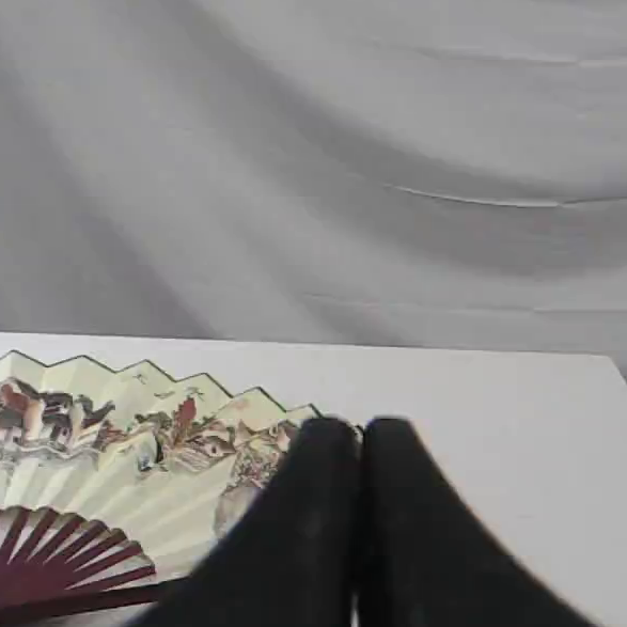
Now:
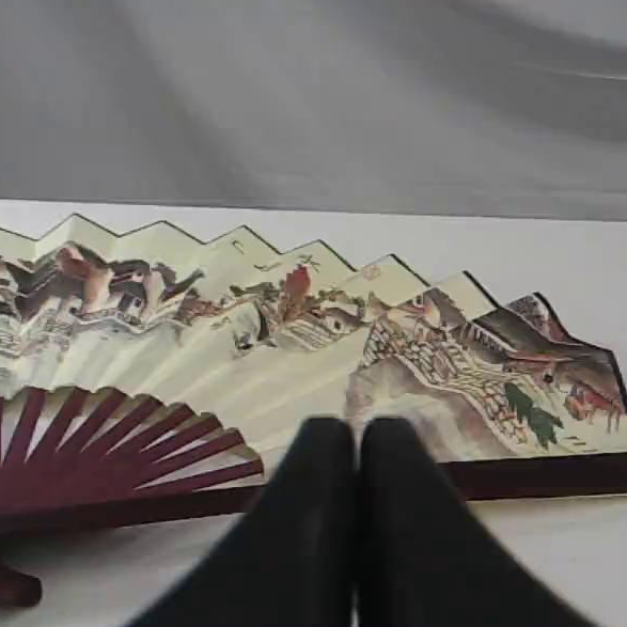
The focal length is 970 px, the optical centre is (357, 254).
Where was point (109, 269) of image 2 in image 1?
[41, 400]
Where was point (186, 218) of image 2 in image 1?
[101, 349]
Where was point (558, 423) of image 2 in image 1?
hidden
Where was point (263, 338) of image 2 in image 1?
[158, 462]
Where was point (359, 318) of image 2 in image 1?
[230, 443]
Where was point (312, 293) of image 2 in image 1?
[197, 419]
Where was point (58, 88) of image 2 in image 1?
out of view
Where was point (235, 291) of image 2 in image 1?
[139, 418]
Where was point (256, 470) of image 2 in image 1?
[150, 572]
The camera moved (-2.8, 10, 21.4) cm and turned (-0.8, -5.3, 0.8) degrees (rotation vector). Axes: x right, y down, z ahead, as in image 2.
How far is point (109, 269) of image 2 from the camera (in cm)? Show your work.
In image 1: (41, 400)
Lens distortion: small
Corrected for the turn = (41, 400) rotated by (0.8, 5.3, -0.8) degrees = (140, 386)
Parallax in y = 386 - 269 = 117 px
Pixels from centre = 386 - 254 = 132 px
Depth = (focal length · move down - pixels from centre · move ahead) / parallax = (970 · 10 - 132 · 21.4) / 117 = (9700 - 2824.8) / 117 = 6875.2 / 117 = 58.8 cm
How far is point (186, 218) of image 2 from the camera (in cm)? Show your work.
In image 1: (101, 349)
Lens distortion: small
Corrected for the turn = (101, 349) rotated by (0.8, 5.3, -0.8) degrees = (196, 336)
Parallax in y = 336 - 218 = 118 px
Pixels from centre = 336 - 254 = 82 px
Depth = (focal length · move down - pixels from centre · move ahead) / parallax = (970 · 10 - 82 · 21.4) / 118 = (9700 - 1754.8) / 118 = 7945.2 / 118 = 67.3 cm
